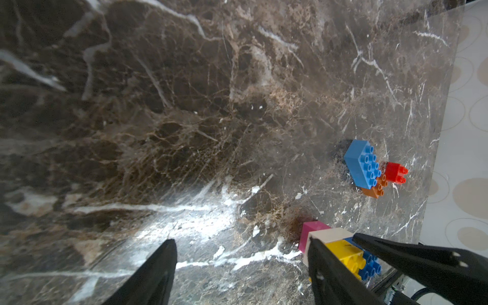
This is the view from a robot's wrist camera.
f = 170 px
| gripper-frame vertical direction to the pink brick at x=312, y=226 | Down. |
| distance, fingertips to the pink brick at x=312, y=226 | 14cm. |
